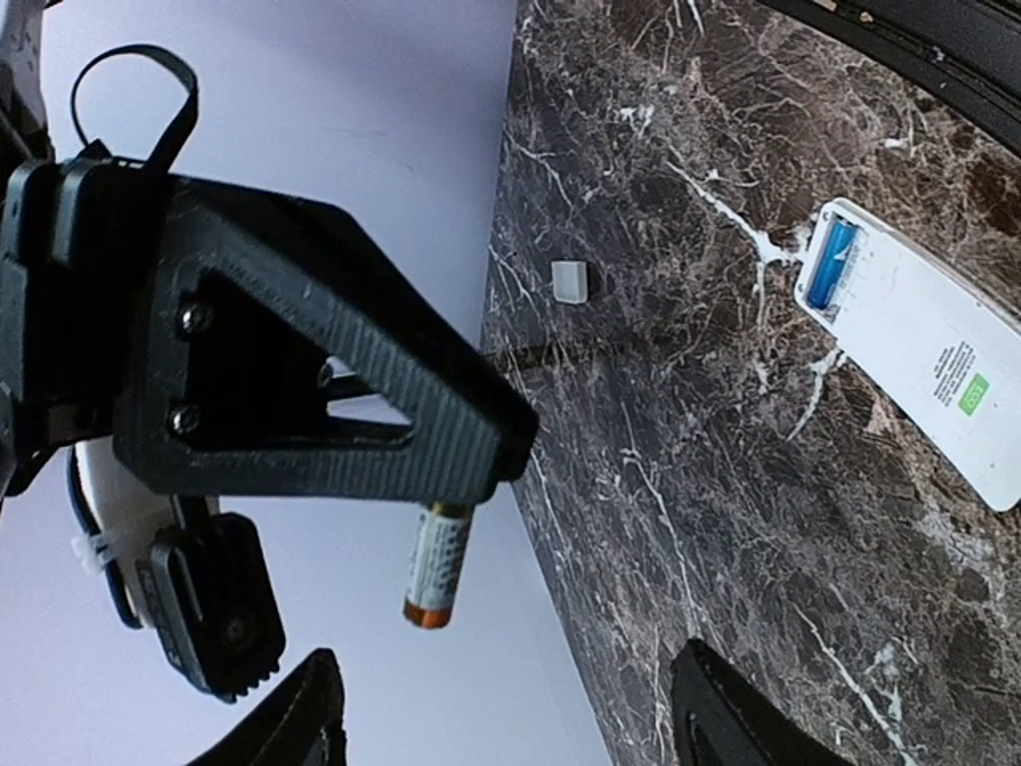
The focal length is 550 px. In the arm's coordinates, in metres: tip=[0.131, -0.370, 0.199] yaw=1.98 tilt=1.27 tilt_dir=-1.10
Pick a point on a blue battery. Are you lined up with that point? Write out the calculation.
Blue battery: pixel (841, 235)
Where the gripper would land if lowered straight down: (1001, 453)
Error right in the image ≈ -0.094 m
Error up in the image ≈ 0.055 m
Image right, in the arm's axes = (cos(yaw), sin(yaw)) = (cos(1.98), sin(1.98)) = (-0.398, 0.917)
Image up, in the arm's axes = (-sin(yaw), cos(yaw)) = (-0.917, -0.398)
Move = error right * image right + error up * image up = -0.094 * (-0.398, 0.917) + 0.055 * (-0.917, -0.398) = (-0.013, -0.108) m
Goal = tip + move = (0.131, -0.370) + (-0.013, -0.108) = (0.118, -0.478) m
Distance to move = sqrt((-0.013)^2 + (-0.108)^2) = 0.109 m
Lined up (within 0.02 m)? 0.109 >= 0.02, so no
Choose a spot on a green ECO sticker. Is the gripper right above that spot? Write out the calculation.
Green ECO sticker: pixel (973, 398)
Where the gripper would land if lowered straight down: (1001, 453)
Error right in the image ≈ -0.013 m
Error up in the image ≈ 0.020 m
Image right, in the arm's axes = (cos(yaw), sin(yaw)) = (cos(1.98), sin(1.98)) = (-0.398, 0.917)
Image up, in the arm's axes = (-sin(yaw), cos(yaw)) = (-0.917, -0.398)
Move = error right * image right + error up * image up = -0.013 * (-0.398, 0.917) + 0.020 * (-0.917, -0.398) = (-0.013, -0.020) m
Goal = tip + move = (0.131, -0.370) + (-0.013, -0.020) = (0.118, -0.390) m
Distance to move = sqrt((-0.013)^2 + (-0.020)^2) = 0.024 m
Lined up (within 0.02 m)? 0.024 >= 0.02, so no
